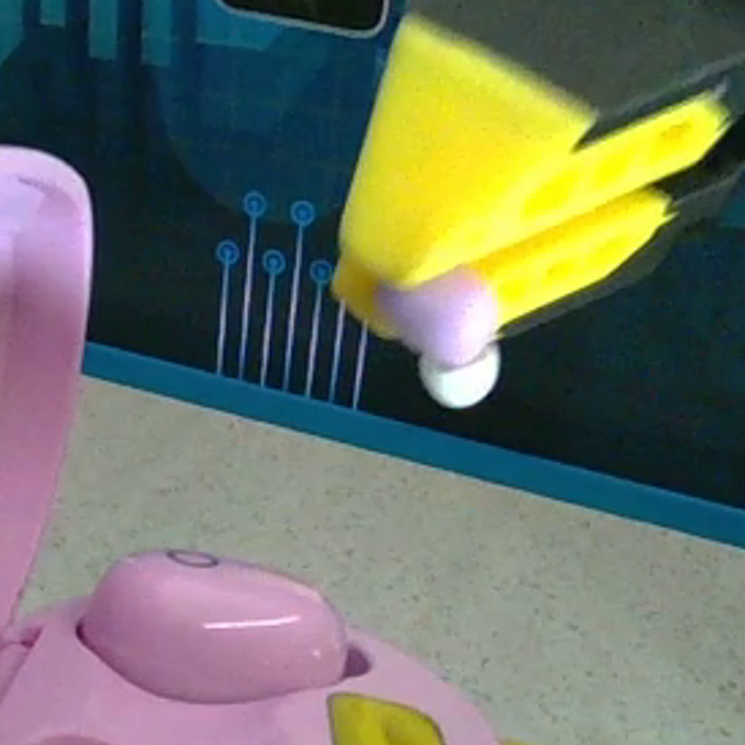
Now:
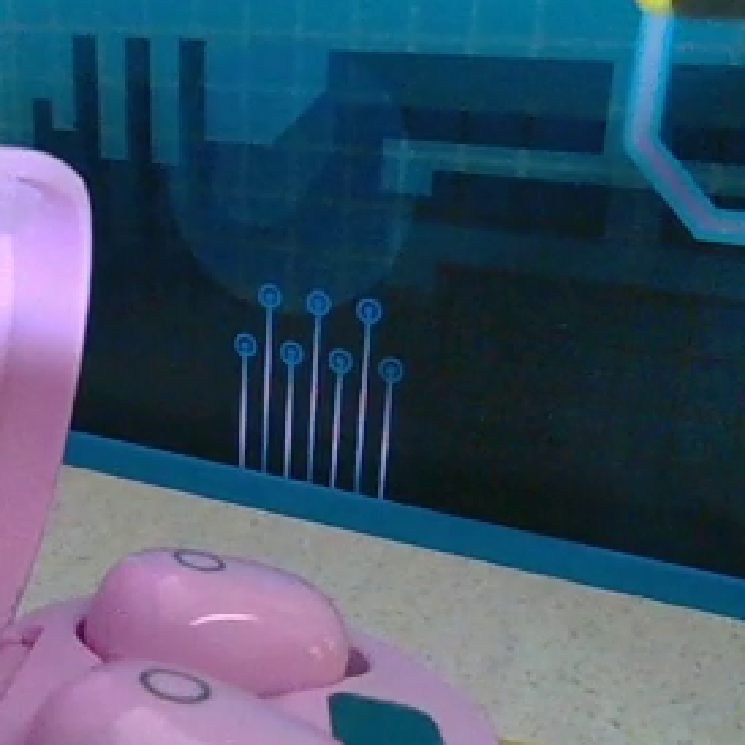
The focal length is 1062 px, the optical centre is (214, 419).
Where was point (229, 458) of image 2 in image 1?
[207, 364]
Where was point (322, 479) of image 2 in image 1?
[297, 388]
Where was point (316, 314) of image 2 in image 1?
[300, 223]
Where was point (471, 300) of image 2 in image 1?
hidden
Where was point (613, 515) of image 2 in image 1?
[579, 433]
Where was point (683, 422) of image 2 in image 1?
[653, 345]
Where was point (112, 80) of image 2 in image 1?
out of view
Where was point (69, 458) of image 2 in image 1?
hidden
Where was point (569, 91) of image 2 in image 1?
hidden
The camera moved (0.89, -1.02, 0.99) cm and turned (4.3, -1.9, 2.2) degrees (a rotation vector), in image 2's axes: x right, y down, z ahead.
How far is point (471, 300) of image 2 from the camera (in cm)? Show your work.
In image 1: hidden, so can't triangulate
Estimated depth ≈ 67.6 cm
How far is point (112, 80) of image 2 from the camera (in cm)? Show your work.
In image 1: out of view, so can't triangulate
Estimated depth ≈ 74.3 cm
